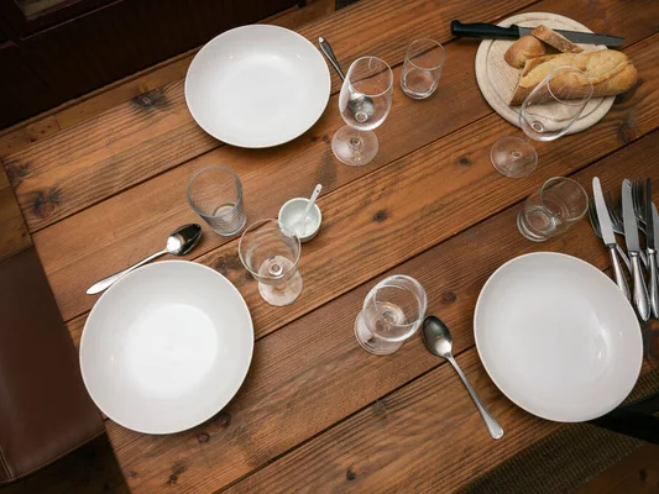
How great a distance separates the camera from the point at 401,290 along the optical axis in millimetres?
1029

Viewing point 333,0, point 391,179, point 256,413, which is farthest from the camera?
point 333,0

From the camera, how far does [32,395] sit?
51.4 inches

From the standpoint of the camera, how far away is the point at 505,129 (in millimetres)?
1235

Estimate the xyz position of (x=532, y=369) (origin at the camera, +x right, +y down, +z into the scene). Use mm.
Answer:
(397, 241, 1039)

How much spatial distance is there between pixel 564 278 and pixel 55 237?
106 centimetres

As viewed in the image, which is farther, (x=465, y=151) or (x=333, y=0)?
(x=333, y=0)

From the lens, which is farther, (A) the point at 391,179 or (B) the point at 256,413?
(A) the point at 391,179

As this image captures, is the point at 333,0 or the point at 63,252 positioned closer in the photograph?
the point at 63,252

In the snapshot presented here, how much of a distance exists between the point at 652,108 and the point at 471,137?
46cm

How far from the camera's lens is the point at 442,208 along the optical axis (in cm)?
116

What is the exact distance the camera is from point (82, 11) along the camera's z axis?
6.04ft

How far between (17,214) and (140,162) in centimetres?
128

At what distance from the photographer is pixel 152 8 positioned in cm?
200

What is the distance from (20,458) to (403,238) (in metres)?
1.05

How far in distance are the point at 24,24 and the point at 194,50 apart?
0.74 m

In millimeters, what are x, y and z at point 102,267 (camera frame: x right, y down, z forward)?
(-468, 42, 1076)

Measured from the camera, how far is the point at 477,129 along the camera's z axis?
4.04 ft

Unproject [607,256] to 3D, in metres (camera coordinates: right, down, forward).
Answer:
(0.60, 0.02, 1.15)

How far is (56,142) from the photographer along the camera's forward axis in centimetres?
116

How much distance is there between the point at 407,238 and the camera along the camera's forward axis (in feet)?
3.71

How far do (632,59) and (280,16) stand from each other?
1566 mm

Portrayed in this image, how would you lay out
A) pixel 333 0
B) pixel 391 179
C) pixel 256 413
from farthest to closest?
pixel 333 0 → pixel 391 179 → pixel 256 413
